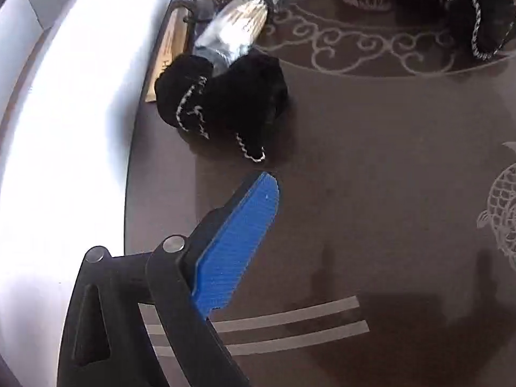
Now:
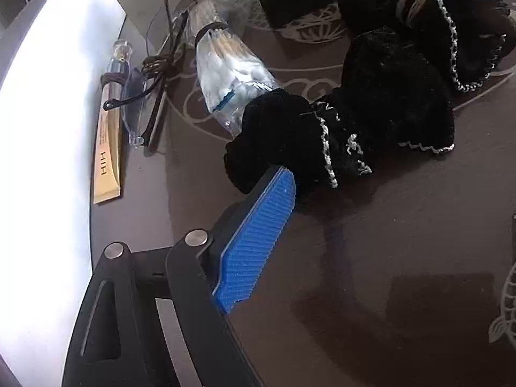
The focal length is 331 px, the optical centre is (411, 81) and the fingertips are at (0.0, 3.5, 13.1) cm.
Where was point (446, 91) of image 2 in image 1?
[463, 56]
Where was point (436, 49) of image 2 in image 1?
[458, 28]
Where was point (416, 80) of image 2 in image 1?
[442, 46]
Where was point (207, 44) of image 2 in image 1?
out of view
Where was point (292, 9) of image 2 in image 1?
out of view
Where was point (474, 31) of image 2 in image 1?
[491, 18]
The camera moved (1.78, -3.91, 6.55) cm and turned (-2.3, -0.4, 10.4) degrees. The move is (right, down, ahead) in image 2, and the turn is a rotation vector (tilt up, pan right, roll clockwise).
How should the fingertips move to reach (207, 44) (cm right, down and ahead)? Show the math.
Match in image 1: out of view, so can't triangulate
Depth: about 16.9 cm
Right of the camera: about -12.1 cm
Down from the camera: about -2.2 cm
From the fingertips = (right, down, depth) - fingertips = (-12.1, -2.2, 16.9) - (0.0, 3.5, 13.1) = (-12.1, -5.7, 3.8) cm
Between the fingers? no
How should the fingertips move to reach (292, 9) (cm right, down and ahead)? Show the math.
Match in image 1: out of view, so can't triangulate
Depth: about 21.3 cm
Right of the camera: about -8.2 cm
Down from the camera: about -4.9 cm
From the fingertips = (right, down, depth) - fingertips = (-8.2, -4.9, 21.3) - (0.0, 3.5, 13.1) = (-8.2, -8.4, 8.2) cm
Between the fingers? no
